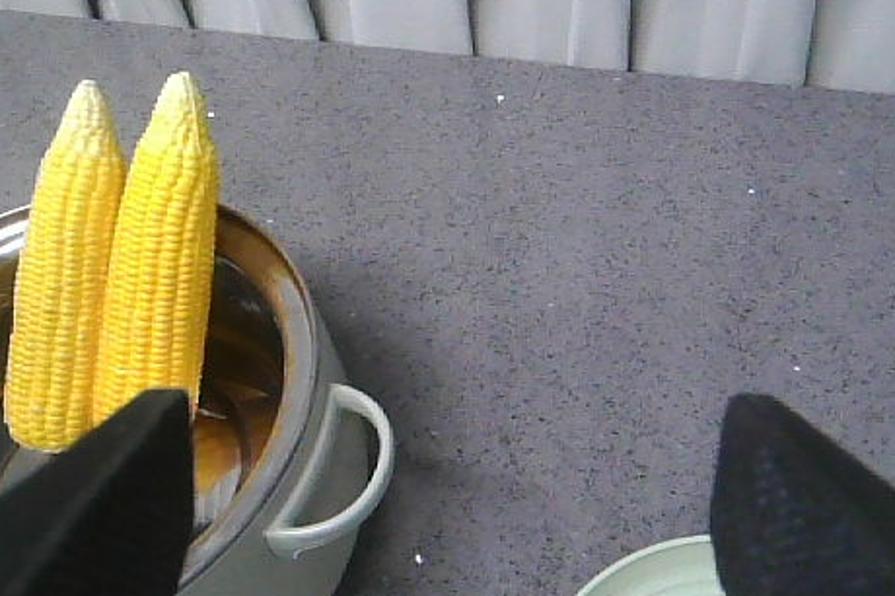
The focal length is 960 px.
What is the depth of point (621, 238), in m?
0.609
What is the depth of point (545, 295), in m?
0.584
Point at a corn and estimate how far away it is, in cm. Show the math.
Location: (59, 289)
Edge pixels: (40, 448), (89, 81)
Apparent size = √((89 − 40)² + (448 − 81)²) = 370 px
Actual size ≈ 17.6 cm
Distance from the camera = focal length × actual size ÷ apparent size = 960 × 17.6 ÷ 370 = 45.7 cm
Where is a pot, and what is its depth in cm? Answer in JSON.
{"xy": [288, 484], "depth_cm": 37.9}
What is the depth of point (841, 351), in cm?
53.9
